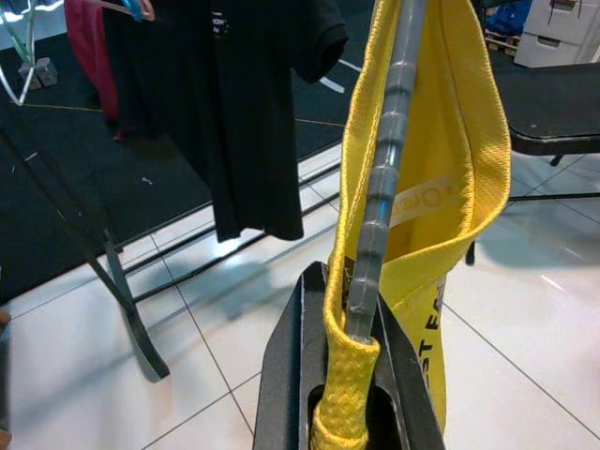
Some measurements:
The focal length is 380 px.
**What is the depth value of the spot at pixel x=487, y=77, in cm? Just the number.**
11.4

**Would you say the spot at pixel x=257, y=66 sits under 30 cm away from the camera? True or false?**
False

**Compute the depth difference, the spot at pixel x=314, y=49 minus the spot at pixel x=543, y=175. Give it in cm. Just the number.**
-68.7

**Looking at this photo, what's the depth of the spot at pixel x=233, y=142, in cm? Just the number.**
78.3

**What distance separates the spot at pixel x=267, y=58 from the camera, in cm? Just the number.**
65.3

